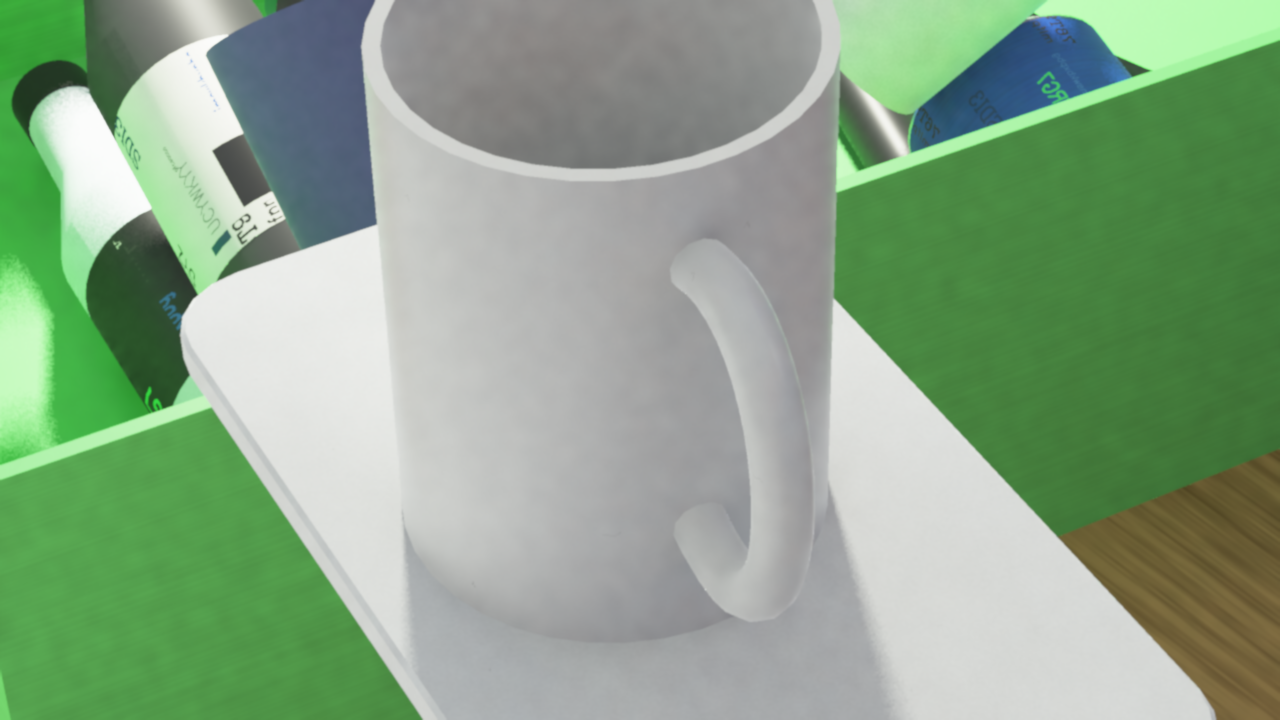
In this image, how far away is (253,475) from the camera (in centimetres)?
84.7

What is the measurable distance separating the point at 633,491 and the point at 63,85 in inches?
25.36

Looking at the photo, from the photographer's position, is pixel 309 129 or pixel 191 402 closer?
pixel 191 402

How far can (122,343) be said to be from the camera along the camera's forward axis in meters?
1.046

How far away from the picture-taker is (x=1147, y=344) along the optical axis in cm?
99.4

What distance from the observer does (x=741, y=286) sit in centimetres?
49.9

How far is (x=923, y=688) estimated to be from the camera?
0.555 m

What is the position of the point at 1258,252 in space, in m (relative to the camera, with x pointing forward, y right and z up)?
(0.993, 0.189, 0.033)

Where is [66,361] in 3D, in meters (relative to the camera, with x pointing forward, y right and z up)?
(1.098, -0.194, -0.001)

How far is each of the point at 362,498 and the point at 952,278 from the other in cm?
37.1

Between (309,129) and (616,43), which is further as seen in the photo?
(309,129)

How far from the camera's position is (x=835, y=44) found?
0.525 meters

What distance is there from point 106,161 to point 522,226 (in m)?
0.610

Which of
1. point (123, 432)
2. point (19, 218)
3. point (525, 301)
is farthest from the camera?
point (19, 218)

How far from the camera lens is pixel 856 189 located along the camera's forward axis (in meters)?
0.892

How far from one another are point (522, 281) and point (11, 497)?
0.331m

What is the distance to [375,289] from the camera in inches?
25.15
